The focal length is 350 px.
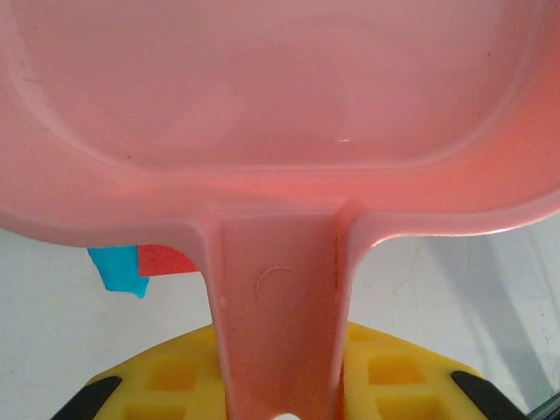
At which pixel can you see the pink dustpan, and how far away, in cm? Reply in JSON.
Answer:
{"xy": [262, 105], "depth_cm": 8.2}

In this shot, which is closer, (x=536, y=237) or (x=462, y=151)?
(x=462, y=151)

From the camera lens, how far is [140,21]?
0.08 metres

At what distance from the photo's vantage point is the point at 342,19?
78 millimetres

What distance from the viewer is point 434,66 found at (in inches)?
3.17

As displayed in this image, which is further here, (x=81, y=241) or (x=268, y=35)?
(x=268, y=35)

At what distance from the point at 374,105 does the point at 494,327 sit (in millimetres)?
562

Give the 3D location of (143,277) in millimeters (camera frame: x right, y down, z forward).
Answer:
(-134, 67, 334)

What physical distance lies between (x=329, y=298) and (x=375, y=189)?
25mm

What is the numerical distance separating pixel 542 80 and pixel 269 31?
6.1 cm

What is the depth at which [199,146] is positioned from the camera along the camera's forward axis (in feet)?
0.27

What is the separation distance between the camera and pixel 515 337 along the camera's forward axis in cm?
52.6

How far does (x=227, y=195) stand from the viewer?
0.07 metres

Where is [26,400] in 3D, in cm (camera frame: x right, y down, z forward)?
(-20.5, 15.4, 27.6)

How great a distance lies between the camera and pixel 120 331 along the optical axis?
1.033 feet

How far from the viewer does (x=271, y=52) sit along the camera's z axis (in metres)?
0.08

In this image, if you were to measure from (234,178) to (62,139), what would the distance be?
4.0cm
